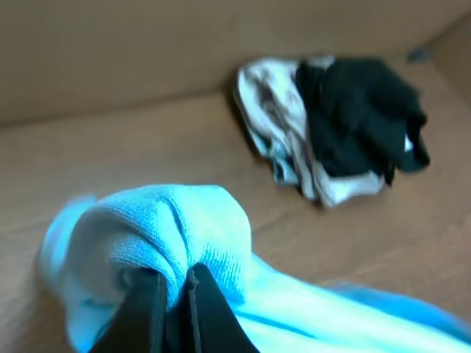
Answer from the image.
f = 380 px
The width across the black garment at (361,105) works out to 7.1 inches.
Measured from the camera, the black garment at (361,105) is 22.0 inches away.
